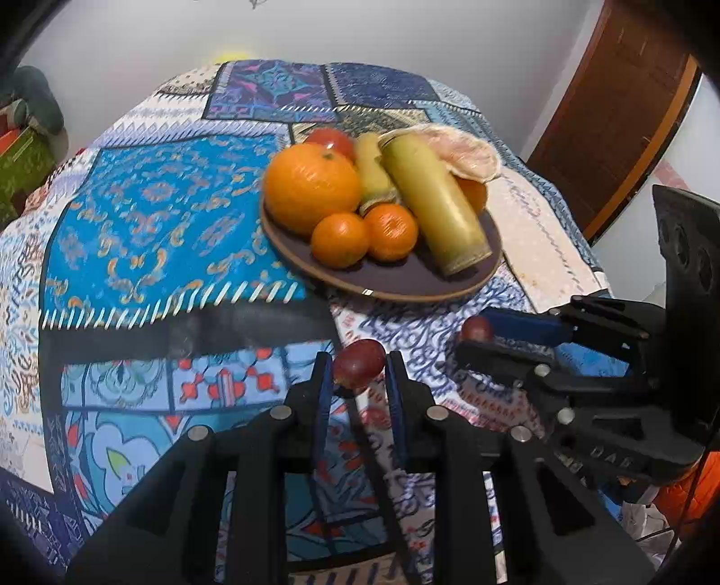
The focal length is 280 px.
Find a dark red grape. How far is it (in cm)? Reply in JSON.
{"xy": [358, 366], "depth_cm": 11.5}
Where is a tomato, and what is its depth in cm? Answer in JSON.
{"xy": [330, 140], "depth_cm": 20.1}
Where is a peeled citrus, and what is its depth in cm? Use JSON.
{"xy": [468, 152], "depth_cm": 18.3}
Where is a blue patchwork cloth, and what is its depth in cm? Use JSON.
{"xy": [157, 216], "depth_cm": 16.7}
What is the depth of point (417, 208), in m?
0.175
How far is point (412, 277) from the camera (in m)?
0.181
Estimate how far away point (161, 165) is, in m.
0.206
